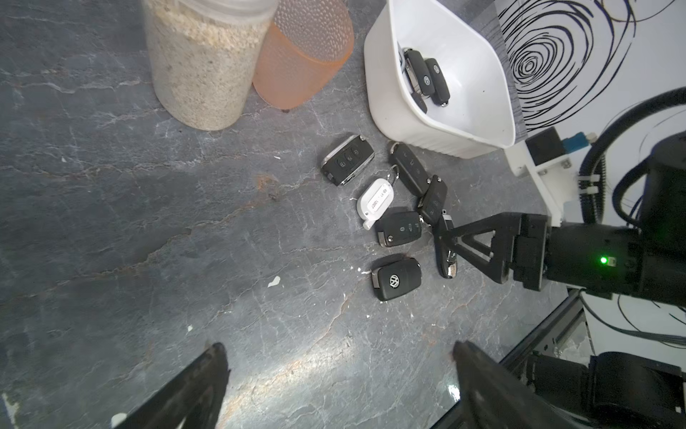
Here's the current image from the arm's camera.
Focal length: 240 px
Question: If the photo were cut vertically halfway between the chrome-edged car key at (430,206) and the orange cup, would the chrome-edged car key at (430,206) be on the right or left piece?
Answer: right

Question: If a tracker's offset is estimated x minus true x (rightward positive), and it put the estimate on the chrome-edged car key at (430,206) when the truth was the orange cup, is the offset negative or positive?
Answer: positive

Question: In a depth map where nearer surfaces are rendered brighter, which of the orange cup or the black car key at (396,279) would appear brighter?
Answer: the orange cup

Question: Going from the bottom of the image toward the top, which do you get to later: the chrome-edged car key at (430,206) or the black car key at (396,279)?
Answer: the chrome-edged car key

